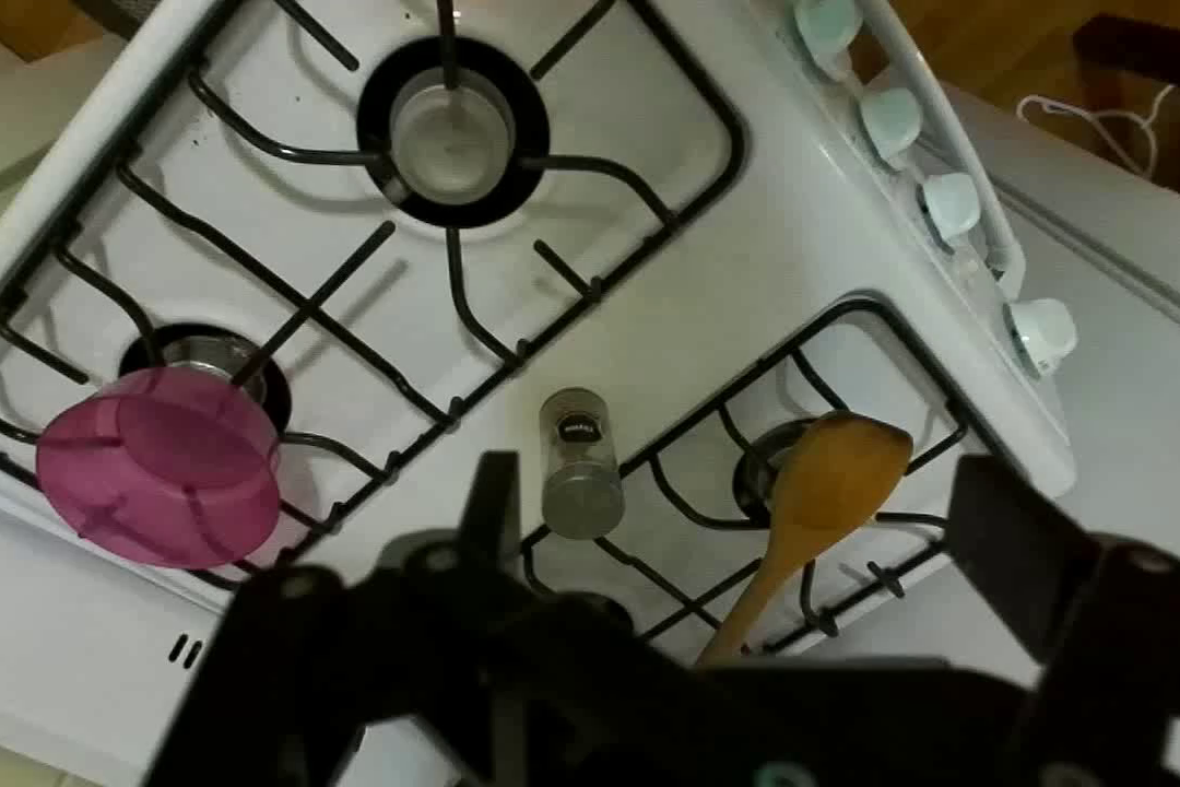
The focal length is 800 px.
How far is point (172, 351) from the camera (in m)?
0.465
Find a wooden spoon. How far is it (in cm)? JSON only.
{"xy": [821, 492], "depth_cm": 48.7}
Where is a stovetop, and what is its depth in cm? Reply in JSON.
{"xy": [684, 301], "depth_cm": 45.7}
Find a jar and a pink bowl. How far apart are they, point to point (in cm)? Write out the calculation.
Jar: pixel (581, 465), depth ≈ 41.9 cm
Pink bowl: pixel (162, 470), depth ≈ 43.3 cm
Gap across the image ≈ 22.6 cm
Depth gap = 43.3 - 41.9 = 1.4 cm
Straight-line distance = sqrt(gap across the image^2 + depth gap^2) = sqrt(22.6^2 + 1.4^2) = 22.6 cm
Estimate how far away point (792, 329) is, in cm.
47.2
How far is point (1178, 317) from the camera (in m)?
0.680
